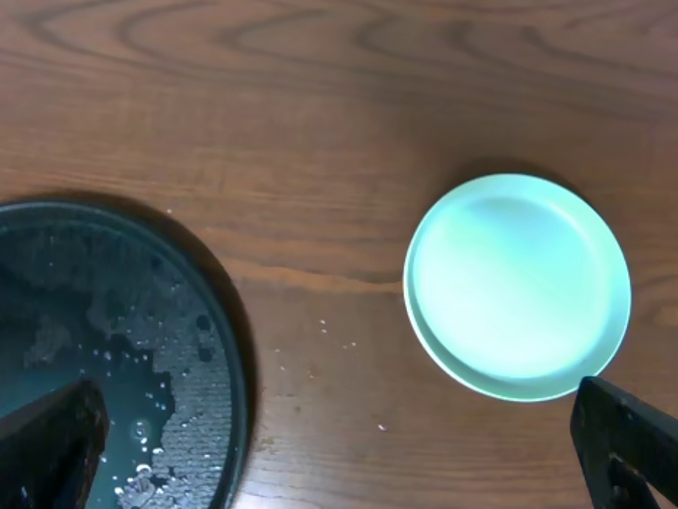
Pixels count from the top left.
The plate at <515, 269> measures 8 inches across.
